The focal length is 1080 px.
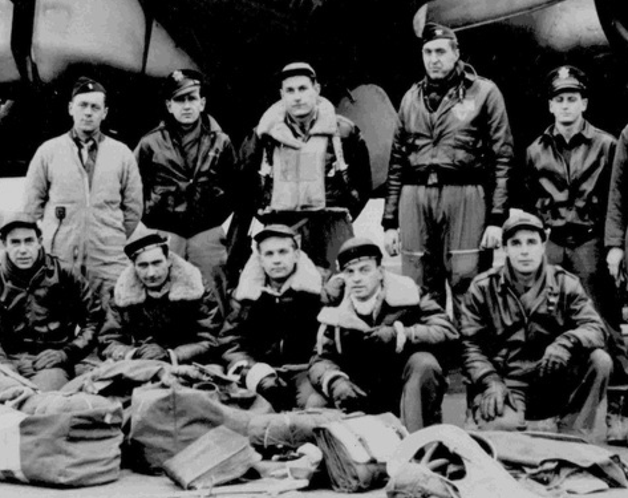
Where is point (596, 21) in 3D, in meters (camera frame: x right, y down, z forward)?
(2.18, -1.75, 8.19)

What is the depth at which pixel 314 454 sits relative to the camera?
4.45 m

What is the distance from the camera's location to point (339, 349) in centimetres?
513

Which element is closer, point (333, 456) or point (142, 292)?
point (333, 456)

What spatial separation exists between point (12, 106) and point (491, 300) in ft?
14.2

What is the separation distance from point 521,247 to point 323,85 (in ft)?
9.84

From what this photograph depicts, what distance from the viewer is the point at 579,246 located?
19.3ft

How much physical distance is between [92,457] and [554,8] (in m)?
5.55

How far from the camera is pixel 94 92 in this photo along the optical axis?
6.45 metres

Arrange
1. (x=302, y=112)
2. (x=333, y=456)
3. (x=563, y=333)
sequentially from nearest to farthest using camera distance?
1. (x=333, y=456)
2. (x=563, y=333)
3. (x=302, y=112)

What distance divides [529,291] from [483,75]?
3.35m

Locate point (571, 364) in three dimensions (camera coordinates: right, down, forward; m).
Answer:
(1.24, 0.56, 5.17)

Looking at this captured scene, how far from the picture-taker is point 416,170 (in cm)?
611

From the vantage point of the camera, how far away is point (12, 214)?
605 centimetres

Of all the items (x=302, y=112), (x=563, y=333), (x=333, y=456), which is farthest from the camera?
(x=302, y=112)

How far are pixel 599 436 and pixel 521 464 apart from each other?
1535 mm

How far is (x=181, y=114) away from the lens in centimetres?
662

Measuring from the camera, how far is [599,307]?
5.81 metres

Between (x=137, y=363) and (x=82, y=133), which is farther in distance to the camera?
(x=82, y=133)

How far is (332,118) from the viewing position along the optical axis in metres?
6.33

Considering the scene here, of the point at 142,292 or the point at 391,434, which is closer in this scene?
the point at 391,434

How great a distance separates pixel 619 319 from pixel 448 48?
5.86 ft

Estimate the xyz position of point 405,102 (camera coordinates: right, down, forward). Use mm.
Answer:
(532, -849, 6235)
